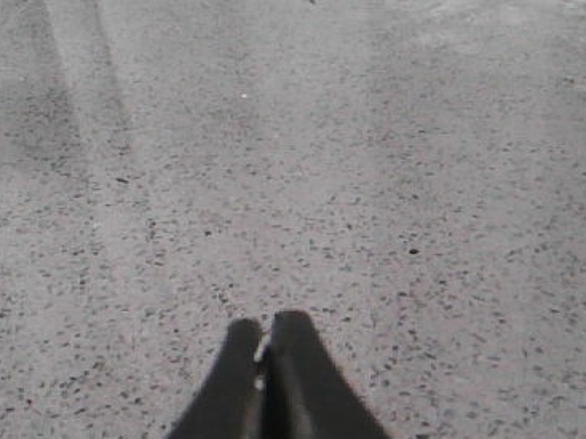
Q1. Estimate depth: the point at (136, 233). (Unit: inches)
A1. Roughly 11.5 in.

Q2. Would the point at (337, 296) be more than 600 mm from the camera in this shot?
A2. No.

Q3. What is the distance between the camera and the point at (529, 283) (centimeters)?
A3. Roughly 26.0 cm.

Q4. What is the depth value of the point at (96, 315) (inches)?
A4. Roughly 9.9 in.

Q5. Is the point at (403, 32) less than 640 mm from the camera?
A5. Yes.

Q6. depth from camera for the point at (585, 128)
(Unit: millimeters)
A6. Roughly 355 mm.

